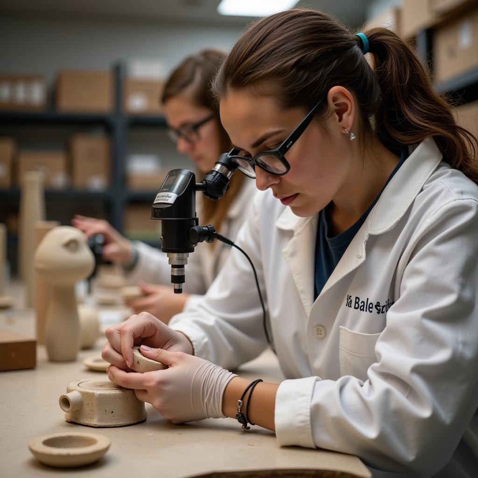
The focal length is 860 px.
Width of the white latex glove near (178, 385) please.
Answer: 8.0 centimetres.
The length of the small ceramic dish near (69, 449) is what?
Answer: 8.0 centimetres.
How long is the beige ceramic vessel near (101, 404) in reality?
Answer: 9.9 centimetres.
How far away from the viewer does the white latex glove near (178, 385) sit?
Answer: 100.5 centimetres.
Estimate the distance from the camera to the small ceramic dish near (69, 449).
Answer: 88.4 centimetres.
